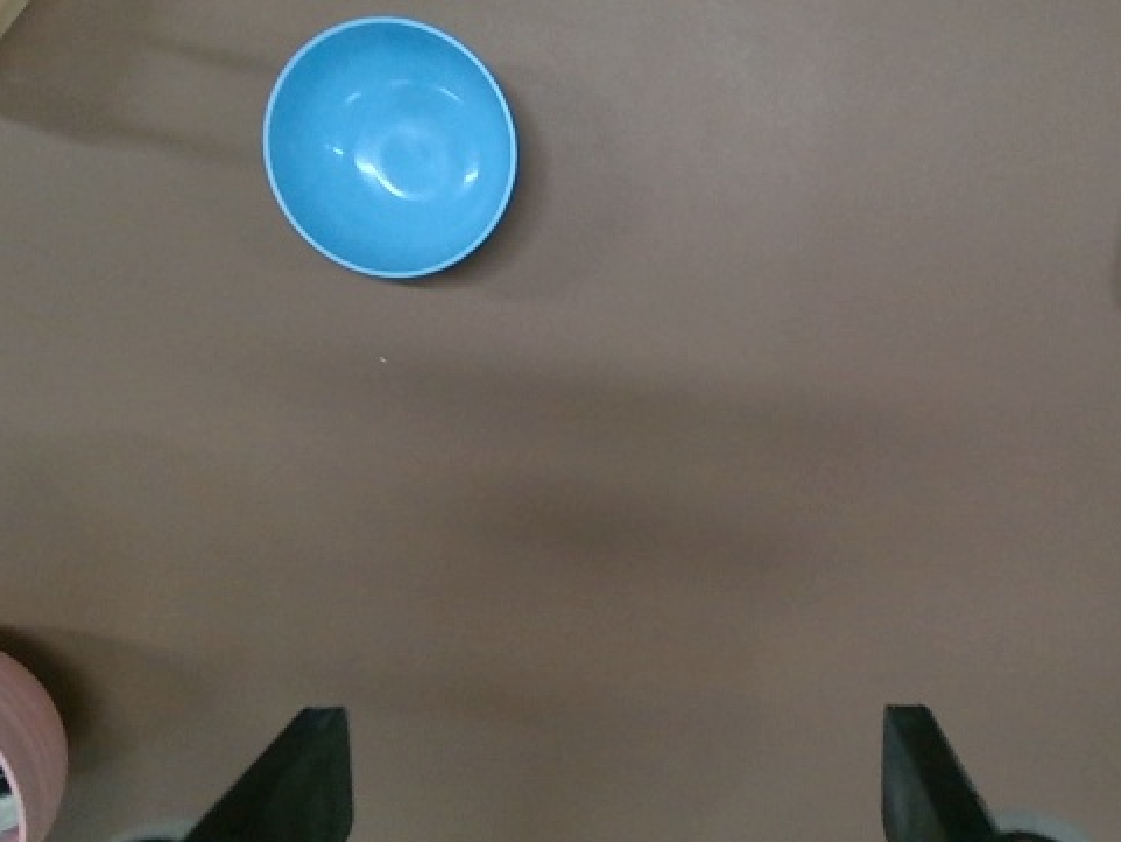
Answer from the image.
Were the blue bowl at (x=392, y=141) exchanged with an item placed at the very middle of the picture, in which direction, right or left, would the blue bowl at (x=392, y=141) be carried?
1. right
2. left
=> 1.
Tapping the blue bowl at (x=392, y=141) on its left edge sends it which way, away from the centre or toward the centre of the image?
1. toward the centre
2. away from the centre
=> 1.
